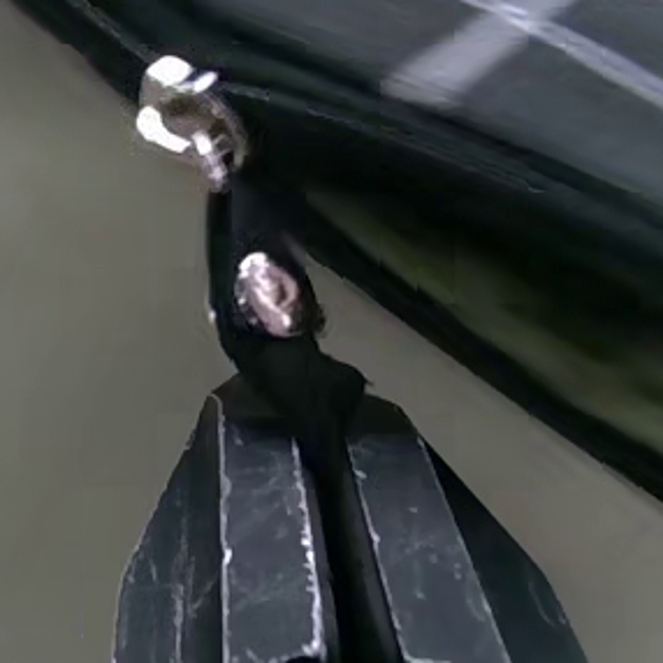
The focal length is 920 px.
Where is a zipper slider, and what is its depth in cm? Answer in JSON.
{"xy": [181, 119], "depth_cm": 8.9}
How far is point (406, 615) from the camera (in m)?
0.061
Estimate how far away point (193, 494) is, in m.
0.071
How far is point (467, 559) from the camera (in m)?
0.065
